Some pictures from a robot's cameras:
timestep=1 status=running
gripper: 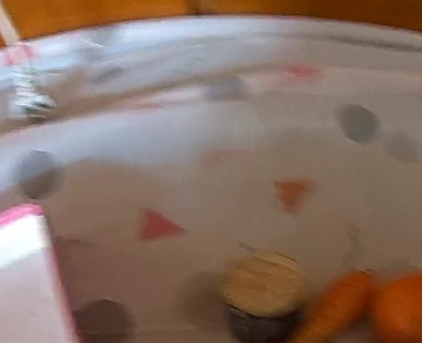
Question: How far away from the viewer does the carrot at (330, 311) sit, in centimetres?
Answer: 16 cm

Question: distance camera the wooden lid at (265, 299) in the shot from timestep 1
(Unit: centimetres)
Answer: 15 cm

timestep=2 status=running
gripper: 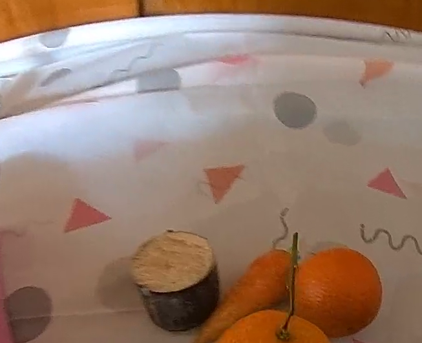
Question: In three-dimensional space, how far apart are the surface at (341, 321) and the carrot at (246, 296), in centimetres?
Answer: 4 cm

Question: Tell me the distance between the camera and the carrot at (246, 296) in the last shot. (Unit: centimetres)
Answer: 16 cm

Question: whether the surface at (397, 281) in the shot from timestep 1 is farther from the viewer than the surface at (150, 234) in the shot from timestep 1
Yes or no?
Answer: no

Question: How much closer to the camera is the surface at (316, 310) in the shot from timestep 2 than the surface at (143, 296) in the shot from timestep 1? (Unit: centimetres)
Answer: 4 cm

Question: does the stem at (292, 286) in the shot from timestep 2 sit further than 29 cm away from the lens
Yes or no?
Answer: no

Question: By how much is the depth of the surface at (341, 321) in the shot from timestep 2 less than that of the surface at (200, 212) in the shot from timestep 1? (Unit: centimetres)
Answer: 8 cm

